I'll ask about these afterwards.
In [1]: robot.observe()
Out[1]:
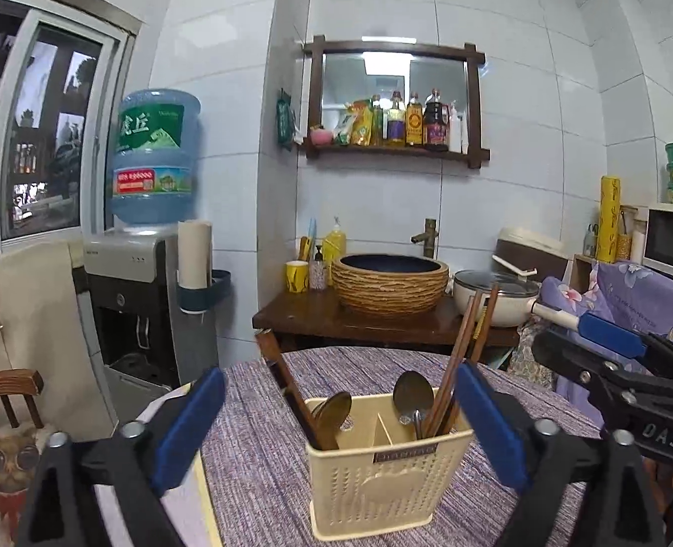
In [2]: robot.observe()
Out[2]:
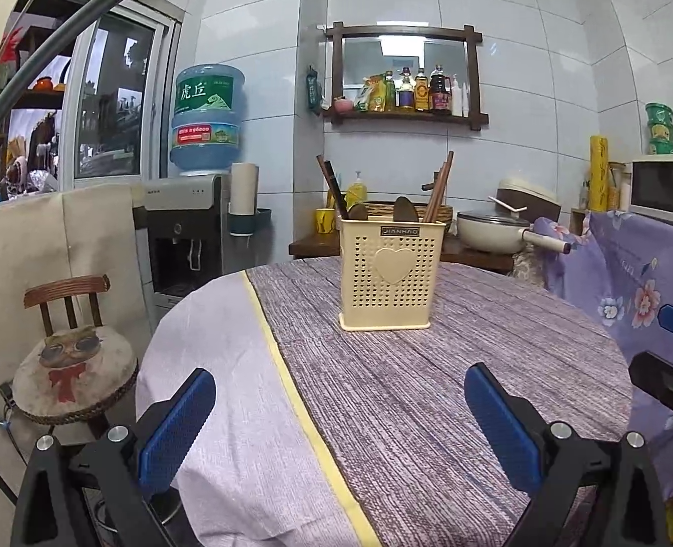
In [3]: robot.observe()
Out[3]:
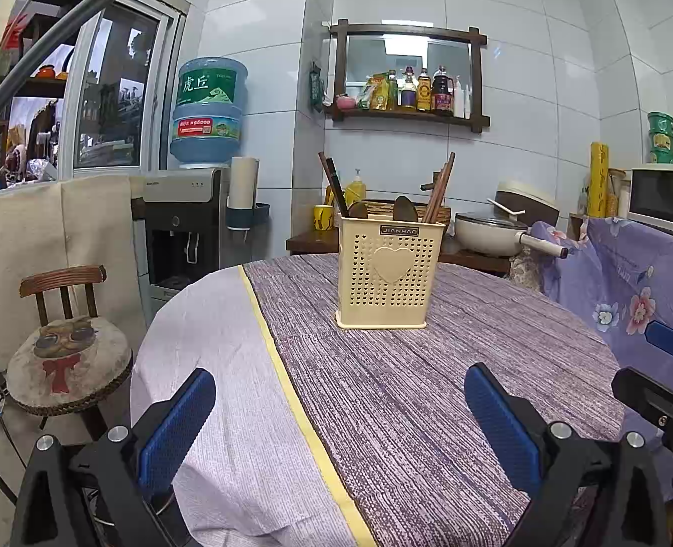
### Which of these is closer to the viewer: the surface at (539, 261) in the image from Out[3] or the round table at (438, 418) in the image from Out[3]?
The round table at (438, 418) in the image from Out[3]

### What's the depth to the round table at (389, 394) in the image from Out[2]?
Roughly 288 mm

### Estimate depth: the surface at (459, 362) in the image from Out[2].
Roughly 342 mm

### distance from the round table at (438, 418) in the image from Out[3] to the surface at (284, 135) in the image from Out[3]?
Roughly 1060 mm

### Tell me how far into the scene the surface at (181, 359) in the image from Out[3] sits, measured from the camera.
Roughly 315 mm

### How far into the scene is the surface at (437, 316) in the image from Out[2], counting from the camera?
Roughly 476 mm

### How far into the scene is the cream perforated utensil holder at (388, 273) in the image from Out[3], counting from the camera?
Roughly 409 mm

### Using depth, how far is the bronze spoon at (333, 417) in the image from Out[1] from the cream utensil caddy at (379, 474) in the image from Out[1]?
Roughly 63 mm

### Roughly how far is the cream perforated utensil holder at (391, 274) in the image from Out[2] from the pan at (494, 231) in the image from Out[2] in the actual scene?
Roughly 689 mm

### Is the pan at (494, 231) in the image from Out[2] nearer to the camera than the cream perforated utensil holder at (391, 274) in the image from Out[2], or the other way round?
The cream perforated utensil holder

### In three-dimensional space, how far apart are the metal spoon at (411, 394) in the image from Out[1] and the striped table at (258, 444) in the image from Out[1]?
Roughly 247 mm

